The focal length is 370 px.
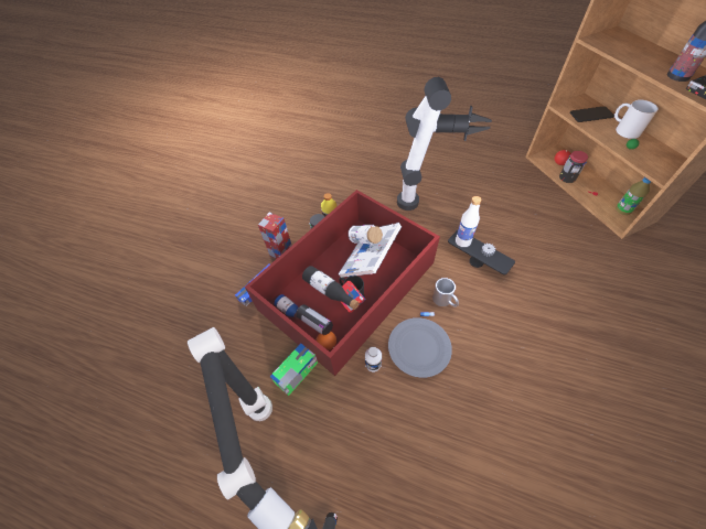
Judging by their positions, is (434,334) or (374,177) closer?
(434,334)

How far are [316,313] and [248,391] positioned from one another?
13.30 inches

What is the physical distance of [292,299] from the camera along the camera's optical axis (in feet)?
4.682

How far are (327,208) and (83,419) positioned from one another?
3.649 feet

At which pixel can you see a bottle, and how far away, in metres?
[328, 287], 1.256 metres

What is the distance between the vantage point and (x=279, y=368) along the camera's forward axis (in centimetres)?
119.5

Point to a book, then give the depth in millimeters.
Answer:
[370, 254], 1350 millimeters

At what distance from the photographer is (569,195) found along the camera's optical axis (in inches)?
65.97

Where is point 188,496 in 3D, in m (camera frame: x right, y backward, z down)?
(-0.477, -1.070, 0.672)

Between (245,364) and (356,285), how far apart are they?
488 millimetres

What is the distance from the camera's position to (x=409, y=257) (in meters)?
1.516

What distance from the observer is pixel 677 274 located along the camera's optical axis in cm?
141.6

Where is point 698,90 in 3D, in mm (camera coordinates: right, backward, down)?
(1060, -1133, -533)

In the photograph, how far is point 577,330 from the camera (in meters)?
1.307

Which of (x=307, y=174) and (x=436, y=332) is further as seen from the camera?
(x=307, y=174)

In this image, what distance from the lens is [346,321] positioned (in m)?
1.363

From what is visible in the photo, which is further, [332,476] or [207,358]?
[332,476]

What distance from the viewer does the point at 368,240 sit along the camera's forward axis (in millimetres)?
1340

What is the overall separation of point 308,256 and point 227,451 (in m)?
0.799
